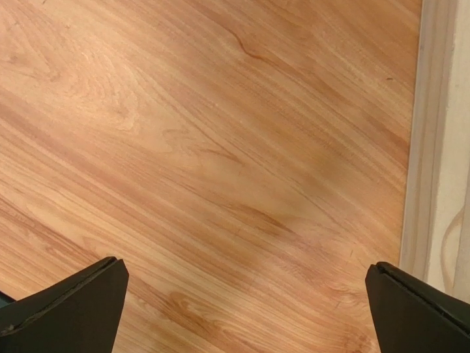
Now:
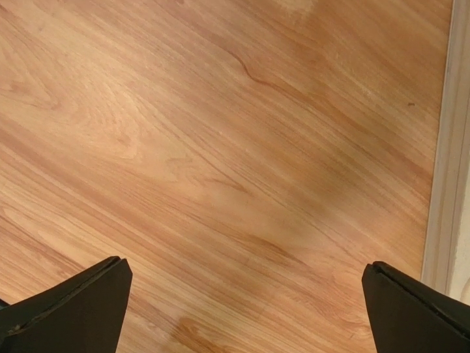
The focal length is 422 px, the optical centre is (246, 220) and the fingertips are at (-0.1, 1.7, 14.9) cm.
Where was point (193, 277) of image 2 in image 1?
[185, 249]
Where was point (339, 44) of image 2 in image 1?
[326, 23]
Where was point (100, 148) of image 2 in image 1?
[97, 119]
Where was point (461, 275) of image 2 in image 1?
[441, 224]
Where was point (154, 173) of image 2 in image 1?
[150, 144]
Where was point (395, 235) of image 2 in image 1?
[376, 202]
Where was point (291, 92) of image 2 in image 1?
[282, 66]
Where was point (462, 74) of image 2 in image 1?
[434, 47]
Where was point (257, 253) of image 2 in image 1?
[248, 223]
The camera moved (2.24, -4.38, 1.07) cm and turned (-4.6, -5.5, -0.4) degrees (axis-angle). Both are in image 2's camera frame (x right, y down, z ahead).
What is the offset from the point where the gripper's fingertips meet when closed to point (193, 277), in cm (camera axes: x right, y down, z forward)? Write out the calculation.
Match in image 1: (185, 249)
Lens distortion: small
Without the rotation = (185, 249) rotated by (4.6, 5.5, 0.4) degrees = (226, 215)
Shift in y = 215 - 277 = -62 px
Pixels from centre = 215 - 220 = -5 px
Depth = (focal length * move down - pixels from centre * move ahead) / shift = (422 * (-4.38) - (-5) * 1.07) / (-62) = (-1848.36 - (-5.35)) / (-62) = -1843.01 / (-62) = 29.7 cm
Right of the camera = (x - centre x) * depth / focal length = (193 - 246) * 29.7 / 422 = -3.7 cm
Down from the camera = (y - centre y) * depth / focal length = (277 - 220) * 29.7 / 422 = 4.0 cm
From the fingertips = (right, down, depth) - fingertips = (-3.7, 4.0, 29.7) - (-0.1, 1.7, 14.9) = (-3.6, 2.3, 14.8) cm
Between the fingers? no
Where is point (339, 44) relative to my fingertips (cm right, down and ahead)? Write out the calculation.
Match in image 1: (326, 23)
Lens distortion: small
Without the rotation = (326, 23) rotated by (4.6, 5.5, 0.4) degrees = (375, -25)
Shift in y = -25 - 44 = -69 px
Pixels from centre = -25 - 220 = -245 px
Depth = (focal length * move down - pixels from centre * move ahead) / shift = (422 * (-4.38) - (-245) * 1.07) / (-69) = (-1848.36 - (-262.15)) / (-69) = -1586.21 / (-69) = 23.0 cm
Right of the camera = (x - centre x) * depth / focal length = (339 - 246) * 23.0 / 422 = 5.1 cm
Down from the camera = (y - centre y) * depth / focal length = (44 - 220) * 23.0 / 422 = -9.6 cm
From the fingertips = (right, down, depth) - fingertips = (5.1, -9.6, 23.0) - (-0.1, 1.7, 14.9) = (5.2, -11.3, 8.1) cm
Between the fingers? no
